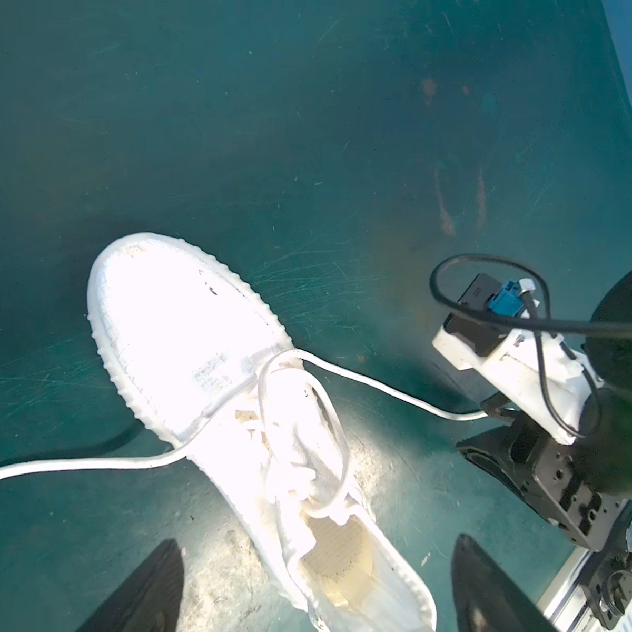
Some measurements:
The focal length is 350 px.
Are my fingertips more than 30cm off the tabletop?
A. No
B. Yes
A
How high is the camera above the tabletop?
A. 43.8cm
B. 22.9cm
B
